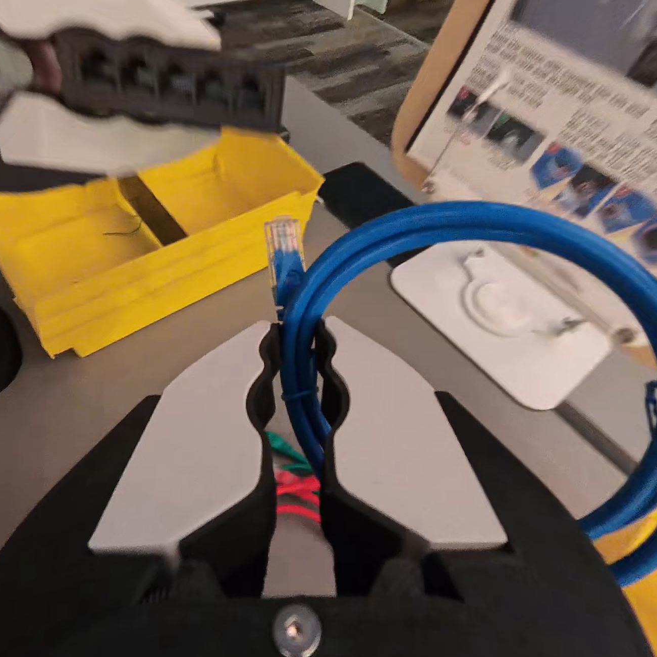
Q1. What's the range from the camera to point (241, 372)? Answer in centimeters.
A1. Approximately 10.1 cm.

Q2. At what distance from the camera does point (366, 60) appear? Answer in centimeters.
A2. The depth is 262.3 cm.

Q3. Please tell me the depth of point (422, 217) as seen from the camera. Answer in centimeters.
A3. Roughly 10.9 cm from the viewpoint.

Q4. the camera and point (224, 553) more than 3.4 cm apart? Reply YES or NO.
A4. YES

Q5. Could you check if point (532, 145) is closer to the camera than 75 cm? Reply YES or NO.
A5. YES

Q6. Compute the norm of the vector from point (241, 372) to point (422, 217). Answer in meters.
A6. Around 0.061 m.

